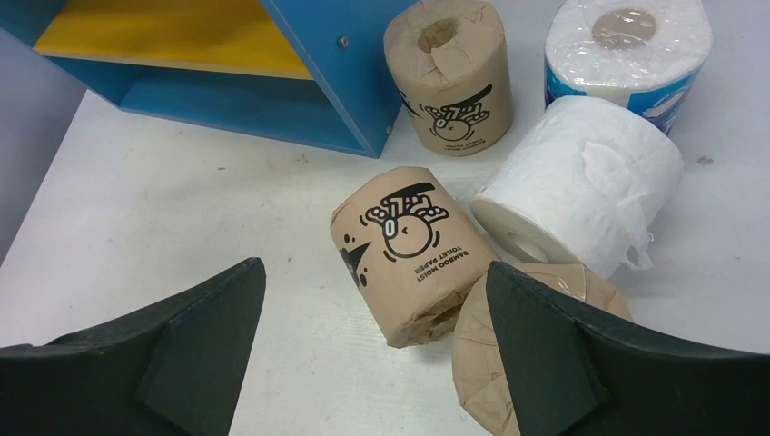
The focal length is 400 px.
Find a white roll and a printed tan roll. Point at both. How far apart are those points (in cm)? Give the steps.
White roll: at (567, 203), depth ≈ 24.7 cm
Printed tan roll: at (445, 36), depth ≈ 34.3 cm
Offset across the image ≈ 16.2 cm
Depth offset = 34.3 − 24.7 = 9.6 cm
Total distance = √(offset across the image² + depth offset²) = √(16.2² + 9.6²) = 18.8 cm
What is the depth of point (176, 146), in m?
0.577
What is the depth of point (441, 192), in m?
0.314
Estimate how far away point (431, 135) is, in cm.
38.3
